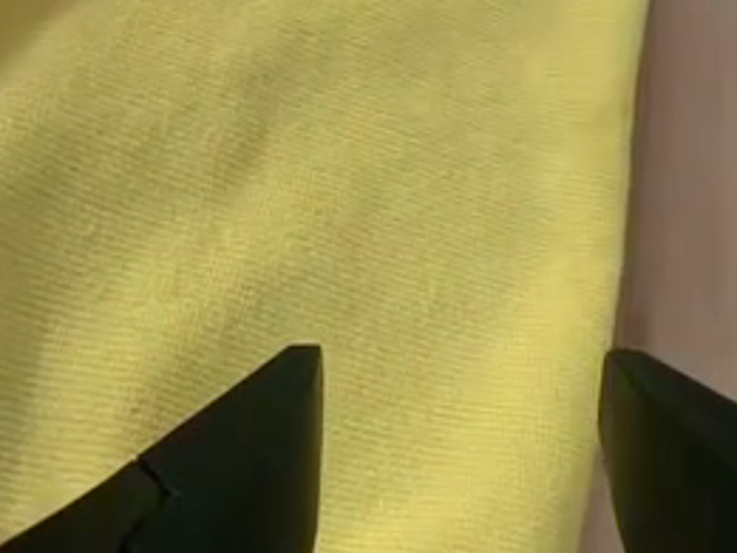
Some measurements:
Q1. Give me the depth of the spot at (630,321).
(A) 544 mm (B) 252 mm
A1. B

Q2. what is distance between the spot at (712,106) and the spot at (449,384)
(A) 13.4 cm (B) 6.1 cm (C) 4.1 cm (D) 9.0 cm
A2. A

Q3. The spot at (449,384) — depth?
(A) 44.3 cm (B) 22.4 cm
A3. B

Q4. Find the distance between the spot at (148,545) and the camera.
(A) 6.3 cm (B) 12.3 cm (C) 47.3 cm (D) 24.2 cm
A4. A

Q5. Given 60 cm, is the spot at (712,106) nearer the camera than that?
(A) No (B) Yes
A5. B

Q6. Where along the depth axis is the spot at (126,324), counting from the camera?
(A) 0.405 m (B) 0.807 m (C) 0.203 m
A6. C

